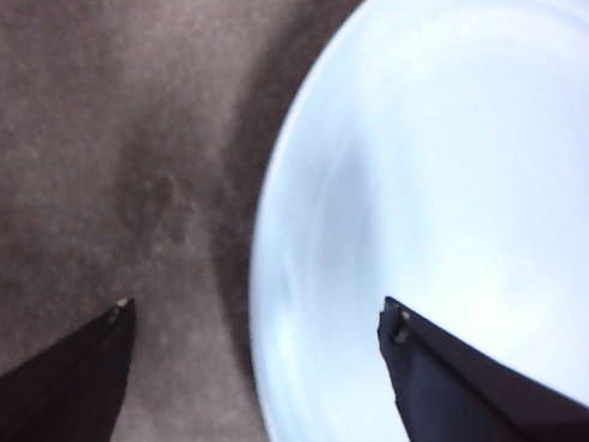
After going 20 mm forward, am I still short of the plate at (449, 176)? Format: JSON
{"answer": true}
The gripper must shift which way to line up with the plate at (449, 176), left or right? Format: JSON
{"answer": "right"}
